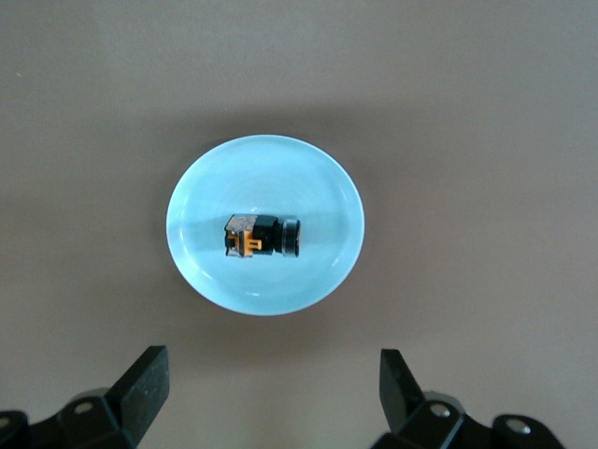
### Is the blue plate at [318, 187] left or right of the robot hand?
right

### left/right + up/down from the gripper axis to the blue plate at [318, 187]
29 mm to the right; 75 mm up

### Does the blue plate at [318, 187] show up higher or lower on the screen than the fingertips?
higher

